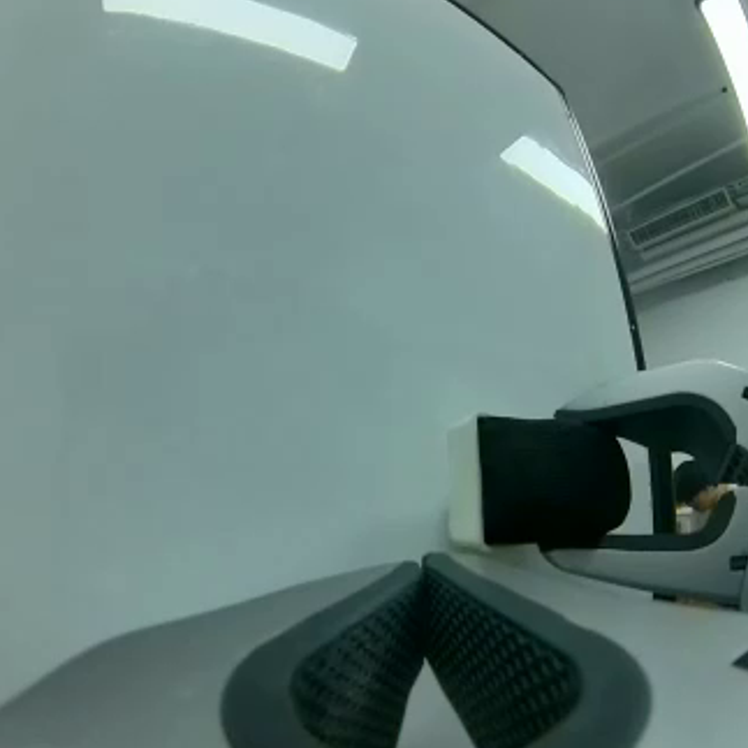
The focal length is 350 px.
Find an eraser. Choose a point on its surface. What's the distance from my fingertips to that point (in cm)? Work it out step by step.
Where the fingertips would meet: pixel (446, 547), depth ≈ 11.0 cm
Eraser: pixel (552, 485), depth ≈ 14.2 cm
Ahead = object depth - fingertip depth = 14.2 - 11.0 = 3.2 cm
Right of the fingertips ≈ 4.8 cm
Down from the fingertips ≈ -1.1 cm
Distance = √(ahead² + right² + down²) = √(3.2² + 4.8² + (-1.1)²) = 5.9 cm
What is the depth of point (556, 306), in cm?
25.0
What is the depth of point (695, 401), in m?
0.143
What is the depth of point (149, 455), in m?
0.096
